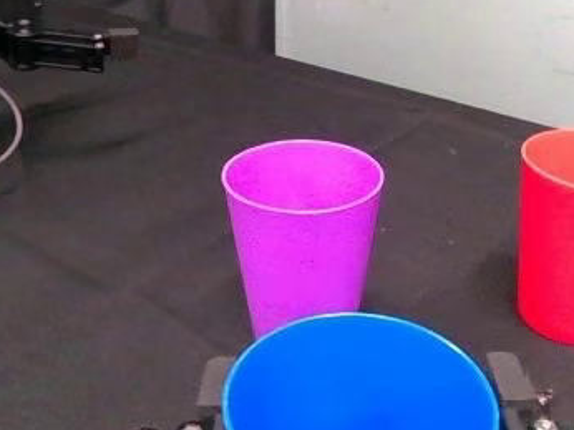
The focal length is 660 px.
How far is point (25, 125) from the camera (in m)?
0.509
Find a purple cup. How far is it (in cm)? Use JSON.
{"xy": [304, 196], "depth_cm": 29.6}
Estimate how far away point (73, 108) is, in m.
0.543
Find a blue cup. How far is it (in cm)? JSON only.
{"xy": [355, 412], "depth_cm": 18.3}
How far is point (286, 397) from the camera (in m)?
0.178
